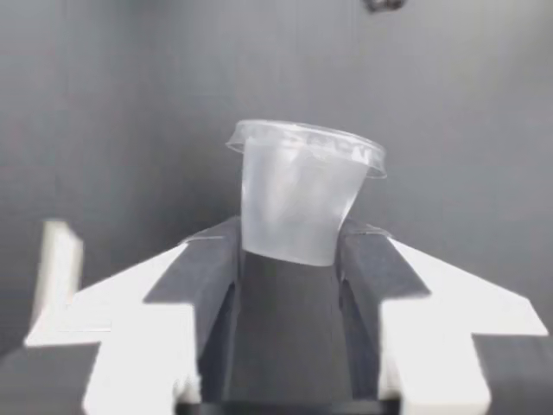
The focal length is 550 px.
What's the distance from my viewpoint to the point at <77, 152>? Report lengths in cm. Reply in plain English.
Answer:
Its depth is about 25.3 cm.
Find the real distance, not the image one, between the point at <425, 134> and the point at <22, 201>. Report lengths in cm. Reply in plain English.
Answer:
Estimated: 19.9 cm.
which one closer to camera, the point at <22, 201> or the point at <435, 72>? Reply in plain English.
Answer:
Closer: the point at <22, 201>
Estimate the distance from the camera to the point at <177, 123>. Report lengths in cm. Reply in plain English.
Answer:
26.9 cm or so.
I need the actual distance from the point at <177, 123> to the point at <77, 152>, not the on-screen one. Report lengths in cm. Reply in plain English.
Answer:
I get 4.8 cm.
